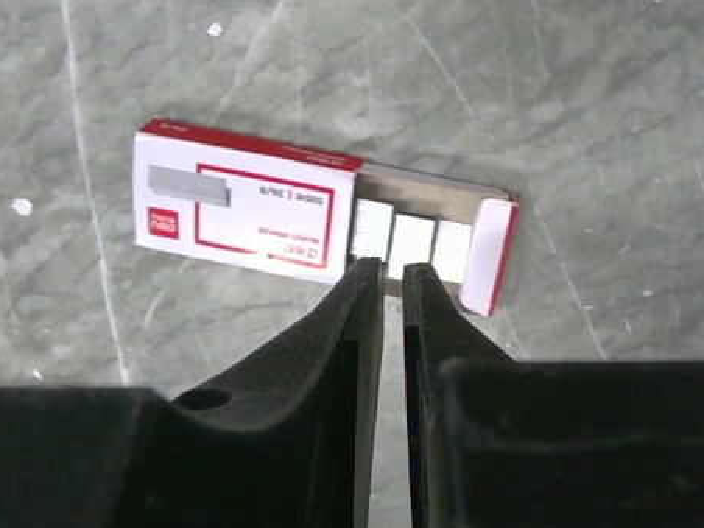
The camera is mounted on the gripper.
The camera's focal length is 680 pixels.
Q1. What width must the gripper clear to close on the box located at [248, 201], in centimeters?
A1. 4 cm.

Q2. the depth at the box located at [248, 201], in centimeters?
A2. 20 cm.

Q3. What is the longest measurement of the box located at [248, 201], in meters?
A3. 0.12 m.

